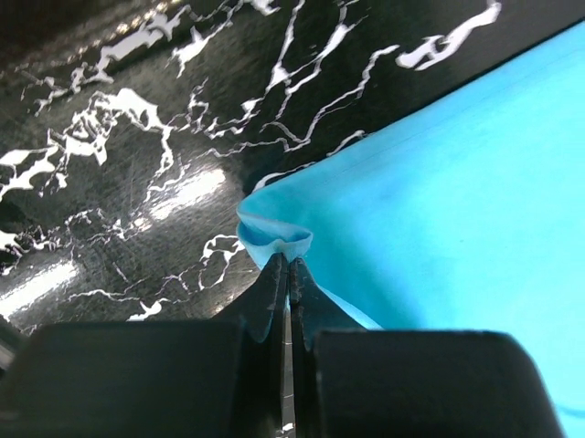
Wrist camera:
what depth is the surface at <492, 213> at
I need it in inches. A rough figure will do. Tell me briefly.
The estimated depth of the surface at <492, 213> from the camera is 9 in.
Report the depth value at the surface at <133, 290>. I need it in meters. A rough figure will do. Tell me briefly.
Seen from the camera, the surface at <133, 290> lies at a depth of 0.22 m.
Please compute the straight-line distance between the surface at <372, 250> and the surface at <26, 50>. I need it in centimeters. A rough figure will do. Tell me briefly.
Going straight from the surface at <372, 250> to the surface at <26, 50> covers 20 cm.
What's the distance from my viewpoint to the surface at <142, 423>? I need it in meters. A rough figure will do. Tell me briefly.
Looking through the camera, the surface at <142, 423> is about 0.03 m away.
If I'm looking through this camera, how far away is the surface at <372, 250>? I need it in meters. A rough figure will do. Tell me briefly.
Looking through the camera, the surface at <372, 250> is about 0.22 m away.
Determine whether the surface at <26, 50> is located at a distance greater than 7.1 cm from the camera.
yes
